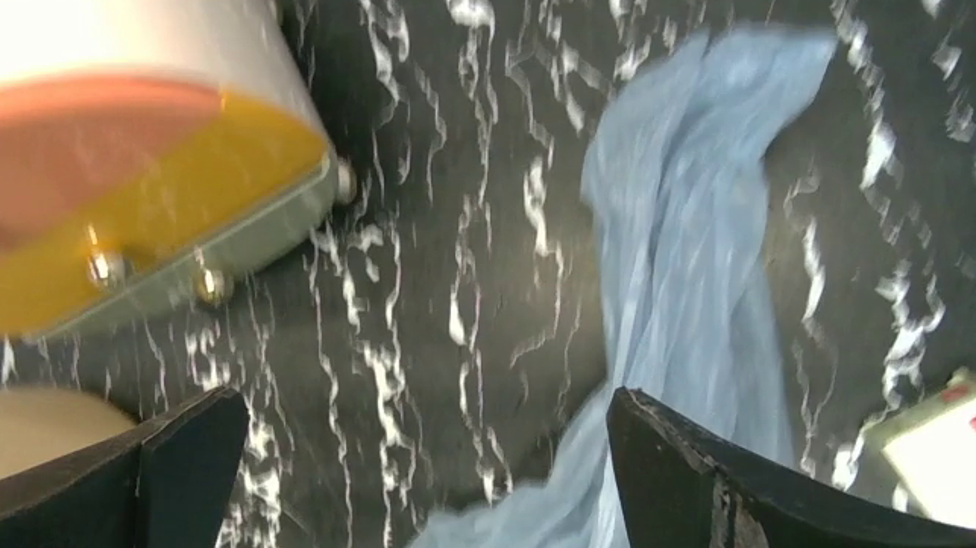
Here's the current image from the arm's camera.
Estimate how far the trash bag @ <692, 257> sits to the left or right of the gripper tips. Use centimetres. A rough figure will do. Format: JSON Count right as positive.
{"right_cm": 11}
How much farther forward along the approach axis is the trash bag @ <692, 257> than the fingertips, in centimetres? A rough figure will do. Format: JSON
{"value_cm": 13}
